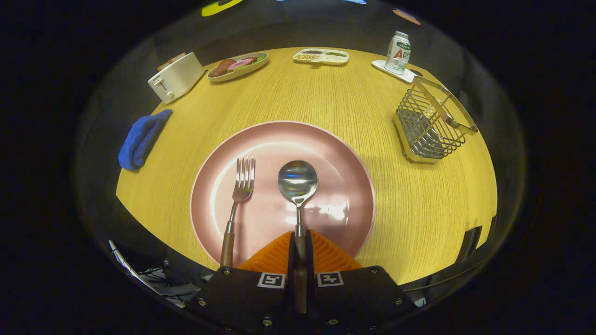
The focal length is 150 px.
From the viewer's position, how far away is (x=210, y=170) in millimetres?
164

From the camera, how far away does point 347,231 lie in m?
0.136

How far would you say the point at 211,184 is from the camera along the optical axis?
0.164 m

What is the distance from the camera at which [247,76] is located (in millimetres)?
297

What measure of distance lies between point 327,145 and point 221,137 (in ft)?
0.530

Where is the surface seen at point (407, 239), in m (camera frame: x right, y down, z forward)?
(0.123, 0.088, 0.128)

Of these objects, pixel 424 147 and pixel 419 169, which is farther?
pixel 419 169

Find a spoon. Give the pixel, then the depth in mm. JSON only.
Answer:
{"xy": [298, 181], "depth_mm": 154}

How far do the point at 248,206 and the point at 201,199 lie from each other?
0.061 meters

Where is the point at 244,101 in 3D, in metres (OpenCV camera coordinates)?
(-0.108, -0.156, 0.244)

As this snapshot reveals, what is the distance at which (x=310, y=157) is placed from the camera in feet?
0.567

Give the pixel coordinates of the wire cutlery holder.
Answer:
(433, 123)

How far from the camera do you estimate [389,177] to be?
0.536 feet

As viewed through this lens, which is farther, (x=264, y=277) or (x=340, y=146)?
(x=340, y=146)

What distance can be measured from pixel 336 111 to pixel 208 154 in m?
0.209

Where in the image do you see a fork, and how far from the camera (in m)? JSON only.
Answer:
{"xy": [238, 195], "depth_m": 0.160}

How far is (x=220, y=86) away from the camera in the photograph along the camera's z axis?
0.291m

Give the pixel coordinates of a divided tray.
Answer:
(321, 56)

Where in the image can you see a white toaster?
(176, 77)

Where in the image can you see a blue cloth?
(139, 139)

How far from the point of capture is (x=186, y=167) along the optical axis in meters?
0.193

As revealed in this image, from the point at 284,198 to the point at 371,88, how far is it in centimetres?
29.7

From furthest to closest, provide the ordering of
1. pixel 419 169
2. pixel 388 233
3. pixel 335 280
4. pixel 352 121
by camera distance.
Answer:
pixel 352 121
pixel 419 169
pixel 388 233
pixel 335 280
